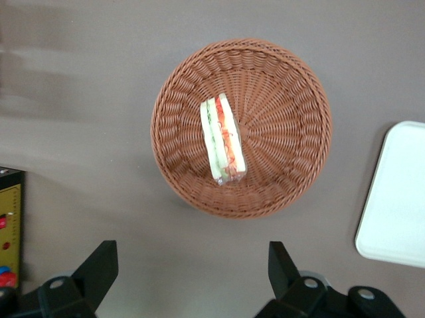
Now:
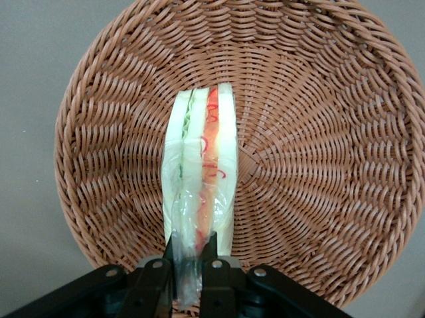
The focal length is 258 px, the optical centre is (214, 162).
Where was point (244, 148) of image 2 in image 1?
[240, 122]
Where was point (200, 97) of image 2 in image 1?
[212, 103]
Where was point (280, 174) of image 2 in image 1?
[261, 131]
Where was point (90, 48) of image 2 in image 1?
[159, 94]
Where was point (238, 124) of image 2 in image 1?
[233, 111]
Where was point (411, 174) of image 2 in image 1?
[321, 114]
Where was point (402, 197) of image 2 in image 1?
[320, 127]
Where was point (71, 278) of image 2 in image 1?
[166, 215]
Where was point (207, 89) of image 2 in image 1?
[214, 98]
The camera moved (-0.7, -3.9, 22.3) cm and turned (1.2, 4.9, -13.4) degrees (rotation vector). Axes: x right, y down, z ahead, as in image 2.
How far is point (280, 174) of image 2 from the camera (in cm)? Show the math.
Same point in image 1: (261, 131)
Lens distortion: small
With the camera's turn undone = (261, 131) rotated by (-1.2, -4.9, 13.4) degrees = (244, 146)
Shift in x = 244 − 280 = -36 px
Pixels from centre = 244 − 214 = 30 px
Depth = (focal length × move right − pixels from centre × move ahead) ÷ shift = (258 × (-0.7) − 30 × 22.3) ÷ (-36) = (-180.6 − 669) ÷ (-36) = -849.6 ÷ (-36) = 23.6 cm
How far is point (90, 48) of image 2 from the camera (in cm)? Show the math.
Same point in image 1: (159, 94)
Lens distortion: small
With the camera's turn undone = (159, 94) rotated by (-1.2, -4.9, 13.4) degrees = (153, 85)
Shift in x = 153 − 90 = 63 px
Pixels from centre = 153 − 214 = -61 px
Depth = (focal length × move right − pixels from centre × move ahead) ÷ shift = (258 × (-0.7) − (-61) × 22.3) ÷ 63 = (-180.6 − (-1360.3)) ÷ 63 = 1179.7 ÷ 63 = 18.7 cm
